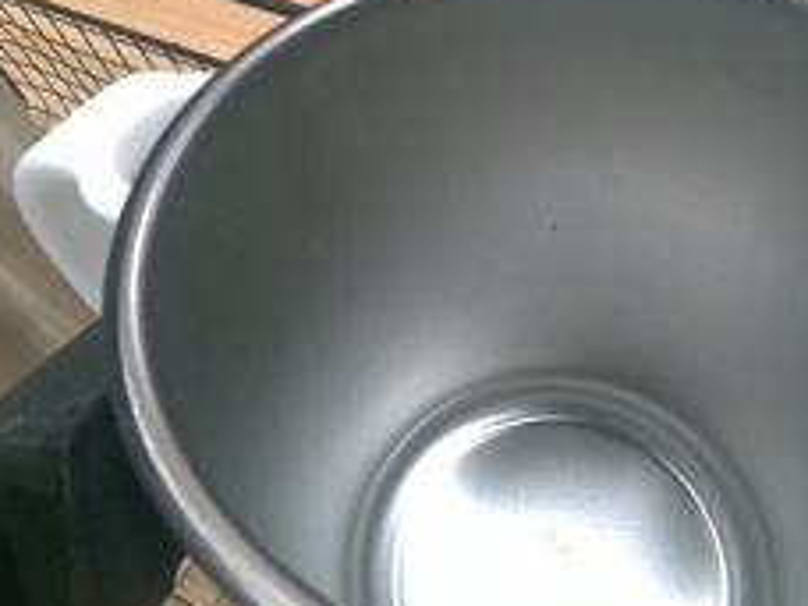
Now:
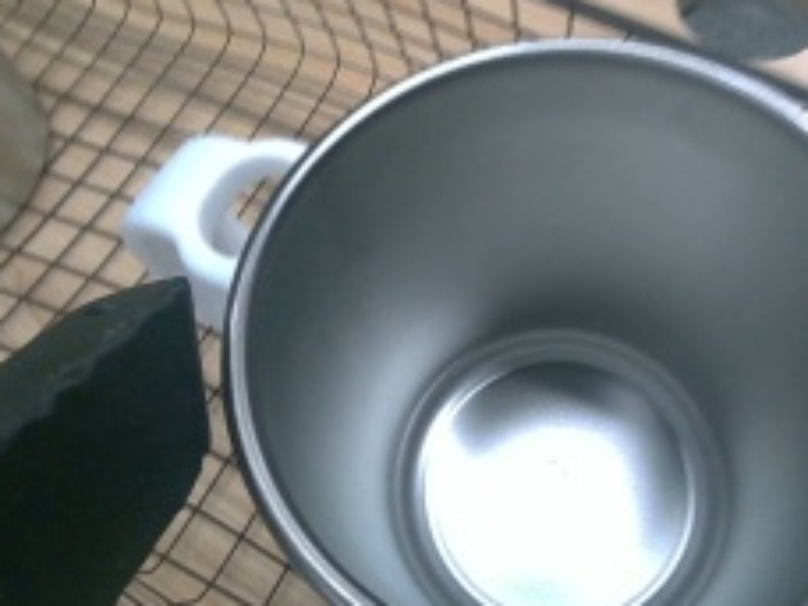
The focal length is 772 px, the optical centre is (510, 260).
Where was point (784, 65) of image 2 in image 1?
out of view
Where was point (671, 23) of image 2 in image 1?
hidden
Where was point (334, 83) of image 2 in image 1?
hidden
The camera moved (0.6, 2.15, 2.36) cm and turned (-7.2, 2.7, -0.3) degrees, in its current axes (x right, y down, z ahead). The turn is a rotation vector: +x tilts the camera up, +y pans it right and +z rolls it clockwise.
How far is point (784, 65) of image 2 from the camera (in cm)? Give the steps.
In image 1: out of view, so can't triangulate
Depth ≈ 24.6 cm
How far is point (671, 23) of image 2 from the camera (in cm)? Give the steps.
In image 1: hidden, so can't triangulate
Depth ≈ 25.5 cm
